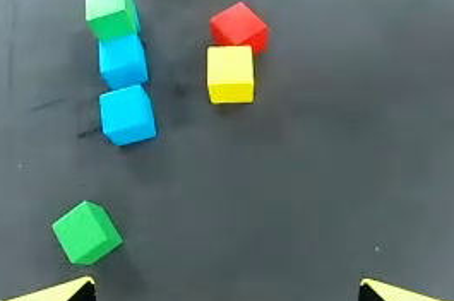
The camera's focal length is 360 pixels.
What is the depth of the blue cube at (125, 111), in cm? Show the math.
Physical span ≈ 3.8 cm
Endpoints: (120, 89), (133, 142)
Apparent span = √((133 - 120)² + (142 - 89)²) = 55 px
Depth = focal length × physical span / apparent span = 360 × 3.8 / 55 = 24.9 cm
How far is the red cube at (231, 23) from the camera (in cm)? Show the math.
Physical span ≈ 4.2 cm
Endpoints: (211, 19), (268, 32)
Apparent span = √((268 - 211)² + (32 - 19)²) = 58 px
Depth = focal length × physical span / apparent span = 360 × 4.2 / 58 = 26.1 cm
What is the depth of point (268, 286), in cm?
22.3
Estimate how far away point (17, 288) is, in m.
0.230
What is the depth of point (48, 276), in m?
0.232
